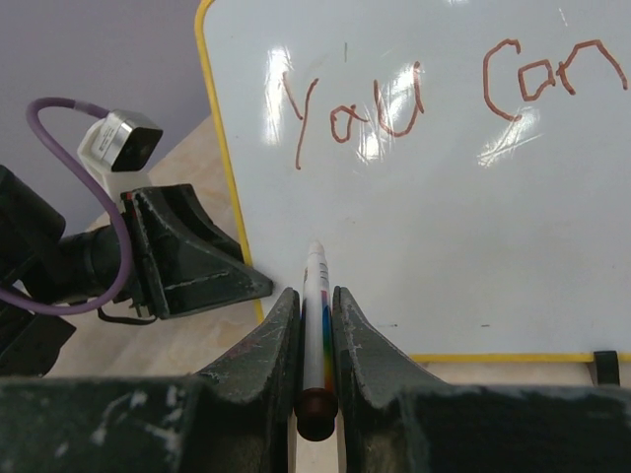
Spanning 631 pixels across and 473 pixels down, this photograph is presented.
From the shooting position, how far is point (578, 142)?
245mm

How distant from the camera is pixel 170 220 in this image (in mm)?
322

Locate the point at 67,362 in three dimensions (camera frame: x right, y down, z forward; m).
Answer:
(-0.266, 0.135, 0.462)

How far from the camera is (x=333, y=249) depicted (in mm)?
312

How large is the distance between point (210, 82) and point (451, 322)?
0.795 ft

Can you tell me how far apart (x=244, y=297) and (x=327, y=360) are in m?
0.227

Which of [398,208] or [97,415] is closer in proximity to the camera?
[97,415]

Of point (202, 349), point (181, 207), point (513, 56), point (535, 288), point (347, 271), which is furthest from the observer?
point (202, 349)

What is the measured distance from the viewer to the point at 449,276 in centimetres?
29.1

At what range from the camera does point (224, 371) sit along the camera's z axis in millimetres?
78

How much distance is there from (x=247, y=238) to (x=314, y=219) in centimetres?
5.7

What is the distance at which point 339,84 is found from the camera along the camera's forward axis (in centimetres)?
27.9

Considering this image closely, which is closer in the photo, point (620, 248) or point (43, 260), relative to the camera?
point (620, 248)

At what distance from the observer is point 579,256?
0.261m

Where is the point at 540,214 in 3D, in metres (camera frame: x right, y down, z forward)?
(0.142, -0.014, 0.262)

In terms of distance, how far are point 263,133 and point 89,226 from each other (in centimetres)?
46.4

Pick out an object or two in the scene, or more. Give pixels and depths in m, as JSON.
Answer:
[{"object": "white marker", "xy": [315, 305], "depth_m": 0.135}]

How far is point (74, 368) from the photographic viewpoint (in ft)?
1.492
